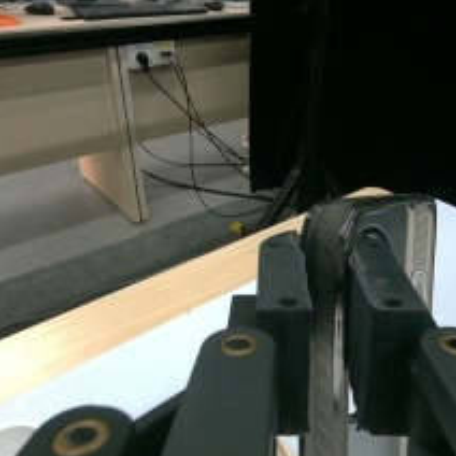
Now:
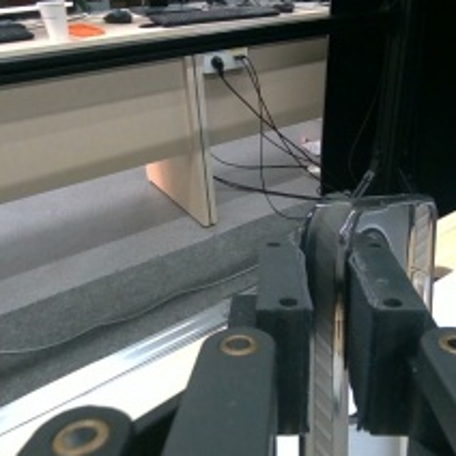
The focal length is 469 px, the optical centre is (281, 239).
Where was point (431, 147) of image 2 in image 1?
[351, 146]
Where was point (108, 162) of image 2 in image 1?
[28, 156]
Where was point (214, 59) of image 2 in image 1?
[139, 54]
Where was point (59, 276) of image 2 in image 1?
out of view
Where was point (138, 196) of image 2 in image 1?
[70, 193]
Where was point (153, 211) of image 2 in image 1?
[84, 208]
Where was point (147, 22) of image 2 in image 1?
[69, 14]
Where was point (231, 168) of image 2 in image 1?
[169, 166]
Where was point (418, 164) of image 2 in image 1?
[341, 163]
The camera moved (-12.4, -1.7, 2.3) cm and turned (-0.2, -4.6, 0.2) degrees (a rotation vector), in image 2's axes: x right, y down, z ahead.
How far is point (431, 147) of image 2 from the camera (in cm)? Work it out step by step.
Match in image 1: (351, 146)
Lens distortion: small
Corrected for the turn = (351, 146) rotated by (0.2, 4.6, -0.2) degrees = (390, 143)
Shift in x = 390 − 431 = -41 px
Pixels from centre = 390 − 281 = 109 px
Depth = (focal length × move right − pixels from centre × move ahead) / shift = (469 × (-12.4) − 109 × 2.3) / (-41) = (-5815.6 − 250.7) / (-41) = -6066.3 / (-41) = 148.0 cm
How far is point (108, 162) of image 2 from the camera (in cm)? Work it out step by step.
Match in image 1: (28, 156)
Lens distortion: small
Corrected for the turn = (28, 156) rotated by (0.2, 4.6, -0.2) degrees = (74, 158)
Shift in x = 74 − 108 = -34 px
Pixels from centre = 74 − 281 = -207 px
Depth = (focal length × move right − pixels from centre × move ahead) / shift = (469 × (-12.4) − (-207) × 2.3) / (-34) = (-5815.6 − (-476.1)) / (-34) = -5339.5 / (-34) = 157.0 cm
